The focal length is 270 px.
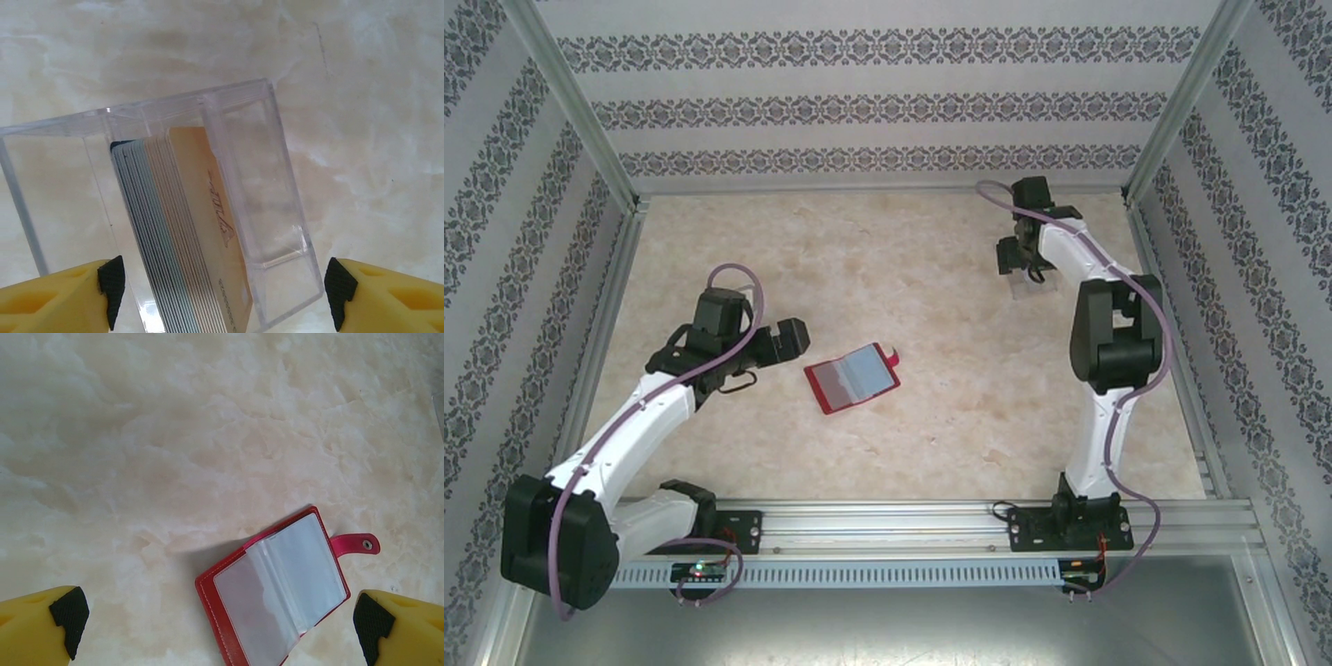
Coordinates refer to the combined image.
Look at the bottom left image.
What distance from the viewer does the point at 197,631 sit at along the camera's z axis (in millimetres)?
214

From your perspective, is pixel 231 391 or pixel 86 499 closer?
pixel 86 499

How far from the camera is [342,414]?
32.6 centimetres

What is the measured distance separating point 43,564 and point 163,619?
9.2 centimetres

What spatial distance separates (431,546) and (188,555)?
34.8 centimetres

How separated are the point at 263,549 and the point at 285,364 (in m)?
0.204

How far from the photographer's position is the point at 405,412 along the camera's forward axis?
0.387 meters

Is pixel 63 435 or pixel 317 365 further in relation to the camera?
pixel 317 365

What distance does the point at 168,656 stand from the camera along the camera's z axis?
0.202 meters

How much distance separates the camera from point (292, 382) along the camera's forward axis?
0.299 meters

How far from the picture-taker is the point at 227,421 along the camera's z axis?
0.834 feet

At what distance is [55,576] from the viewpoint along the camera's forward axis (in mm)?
179

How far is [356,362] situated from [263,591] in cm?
32.2

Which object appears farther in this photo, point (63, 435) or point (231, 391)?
point (231, 391)

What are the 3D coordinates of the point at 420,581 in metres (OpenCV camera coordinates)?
(0.259, 0.101, 0.344)

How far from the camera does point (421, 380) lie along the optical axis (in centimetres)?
42.0

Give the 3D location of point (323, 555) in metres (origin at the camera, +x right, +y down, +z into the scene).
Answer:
(0.105, 0.053, 0.268)
